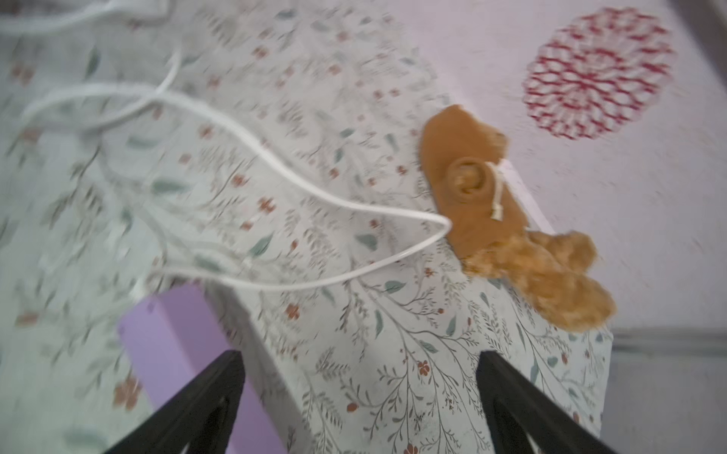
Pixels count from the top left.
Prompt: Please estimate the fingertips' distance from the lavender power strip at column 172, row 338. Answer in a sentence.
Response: Right now, the lavender power strip at column 172, row 338 is 12.7 cm from the gripper tips.

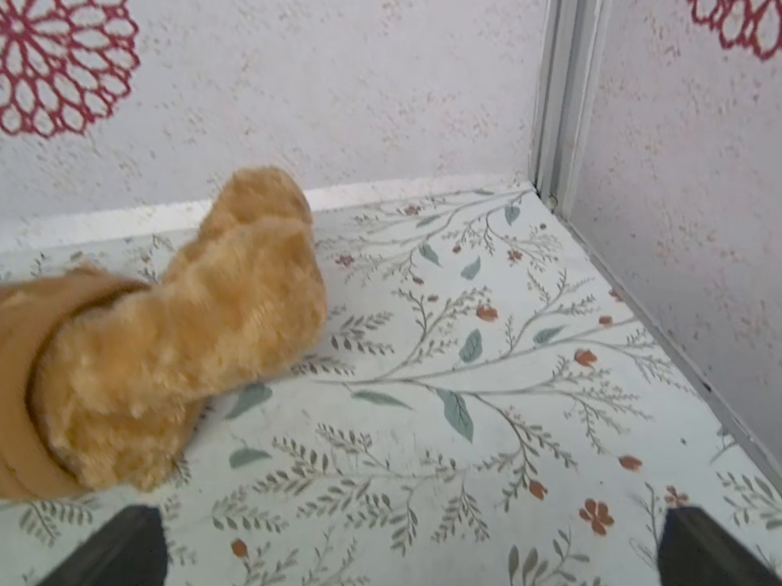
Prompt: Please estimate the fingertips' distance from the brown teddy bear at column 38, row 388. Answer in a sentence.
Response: Right now, the brown teddy bear at column 38, row 388 is 23.4 cm from the gripper tips.

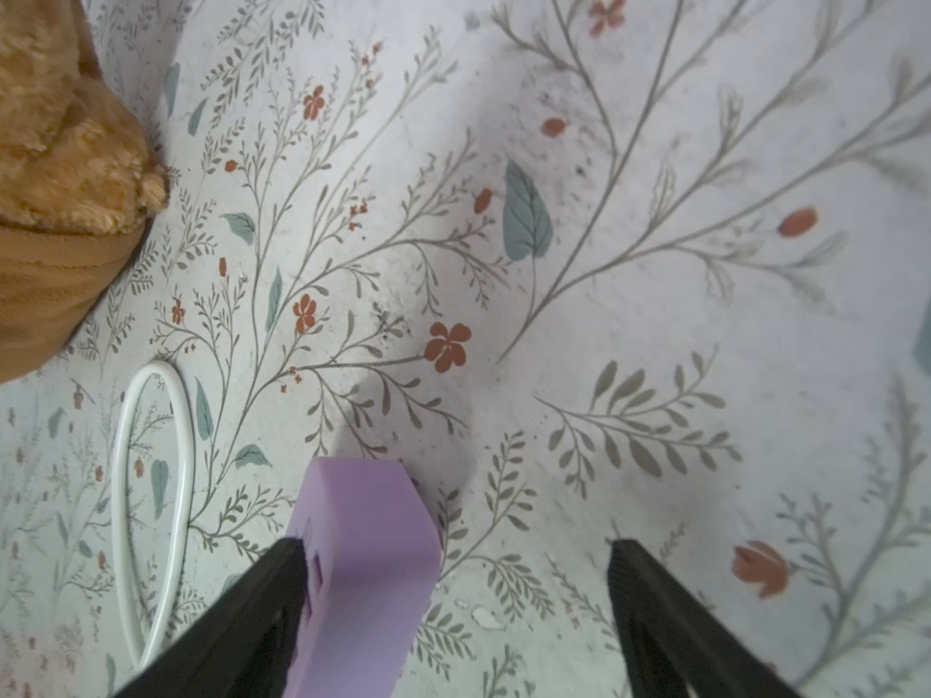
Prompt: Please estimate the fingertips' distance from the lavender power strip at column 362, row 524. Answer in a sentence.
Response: Right now, the lavender power strip at column 362, row 524 is 3.1 cm from the gripper tips.

